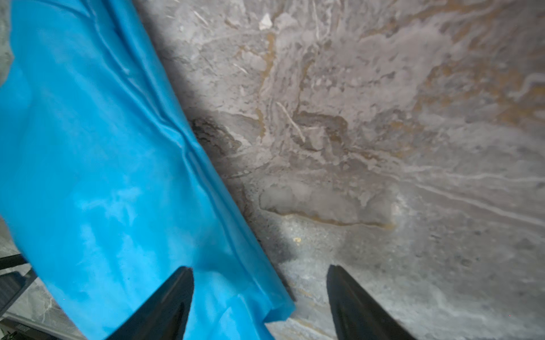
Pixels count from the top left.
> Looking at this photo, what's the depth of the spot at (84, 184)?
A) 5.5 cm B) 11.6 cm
B)
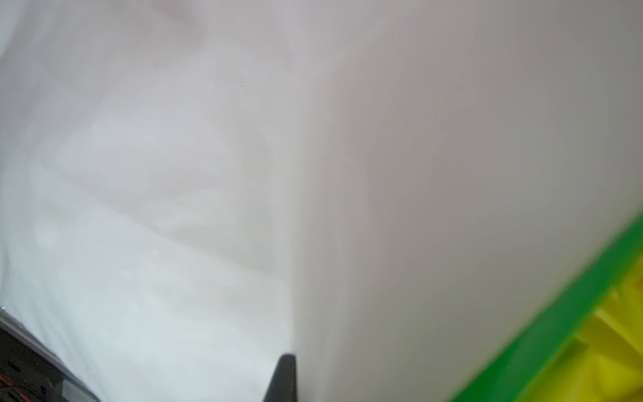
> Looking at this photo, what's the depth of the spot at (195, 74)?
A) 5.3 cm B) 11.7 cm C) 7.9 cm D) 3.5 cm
B)
